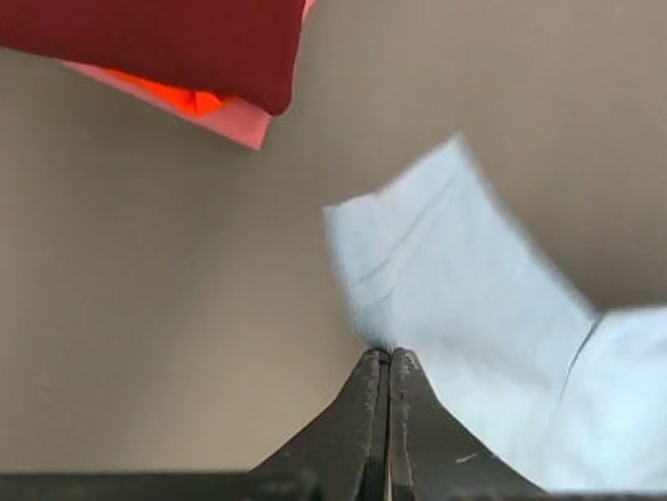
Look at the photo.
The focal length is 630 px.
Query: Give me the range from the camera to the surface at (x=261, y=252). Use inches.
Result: 16.3 in
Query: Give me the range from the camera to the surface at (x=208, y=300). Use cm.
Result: 40.1 cm
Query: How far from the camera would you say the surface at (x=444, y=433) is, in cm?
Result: 9.2 cm
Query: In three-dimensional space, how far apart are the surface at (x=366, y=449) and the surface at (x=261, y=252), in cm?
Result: 33.2 cm
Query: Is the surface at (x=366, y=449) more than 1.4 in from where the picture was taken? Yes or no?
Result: yes
